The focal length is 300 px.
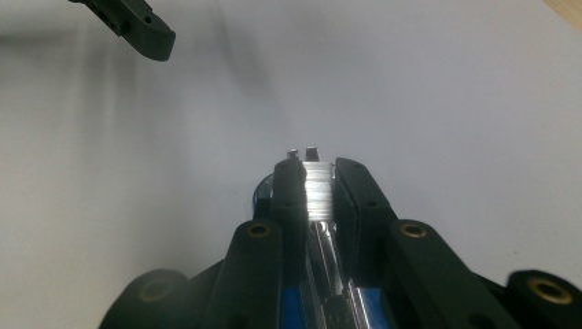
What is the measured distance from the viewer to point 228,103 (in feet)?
0.697

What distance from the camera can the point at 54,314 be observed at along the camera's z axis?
0.144 metres

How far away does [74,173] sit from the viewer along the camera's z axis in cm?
18.6

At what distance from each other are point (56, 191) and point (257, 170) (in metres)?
0.122

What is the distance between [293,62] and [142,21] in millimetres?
115

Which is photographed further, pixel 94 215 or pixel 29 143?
pixel 29 143

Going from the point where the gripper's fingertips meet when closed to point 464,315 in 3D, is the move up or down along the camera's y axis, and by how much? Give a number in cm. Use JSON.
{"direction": "down", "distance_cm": 1.7}

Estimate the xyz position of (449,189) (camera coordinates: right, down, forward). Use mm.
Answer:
(92, 15, 171)

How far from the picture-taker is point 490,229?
0.158 meters

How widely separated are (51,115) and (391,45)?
10.28 inches

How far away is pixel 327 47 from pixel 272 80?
5.6cm

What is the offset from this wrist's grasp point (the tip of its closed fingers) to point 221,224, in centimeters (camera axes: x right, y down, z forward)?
(-4.7, 2.7, 5.3)

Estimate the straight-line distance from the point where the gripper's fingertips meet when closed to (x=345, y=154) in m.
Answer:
0.080

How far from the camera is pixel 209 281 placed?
62 mm

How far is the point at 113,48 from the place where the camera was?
249mm

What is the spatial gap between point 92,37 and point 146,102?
0.340 feet

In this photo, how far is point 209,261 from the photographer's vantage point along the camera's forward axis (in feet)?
0.508

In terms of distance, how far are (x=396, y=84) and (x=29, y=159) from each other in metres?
0.254

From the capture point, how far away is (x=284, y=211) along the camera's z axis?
2.90 inches

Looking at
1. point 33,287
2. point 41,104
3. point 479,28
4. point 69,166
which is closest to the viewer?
point 33,287

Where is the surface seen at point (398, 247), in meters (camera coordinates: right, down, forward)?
(0.023, 0.018, 0.062)

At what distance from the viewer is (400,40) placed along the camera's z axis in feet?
0.794

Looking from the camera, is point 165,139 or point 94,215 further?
point 165,139

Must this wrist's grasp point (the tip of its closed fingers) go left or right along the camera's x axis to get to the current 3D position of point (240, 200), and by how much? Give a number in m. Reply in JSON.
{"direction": "left", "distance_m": 0.037}

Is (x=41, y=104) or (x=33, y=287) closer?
(x=33, y=287)

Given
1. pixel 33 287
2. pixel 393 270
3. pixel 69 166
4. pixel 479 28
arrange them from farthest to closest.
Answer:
pixel 479 28 → pixel 69 166 → pixel 33 287 → pixel 393 270

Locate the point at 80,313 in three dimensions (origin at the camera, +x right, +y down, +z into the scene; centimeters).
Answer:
(-10.2, 7.3, 14.4)
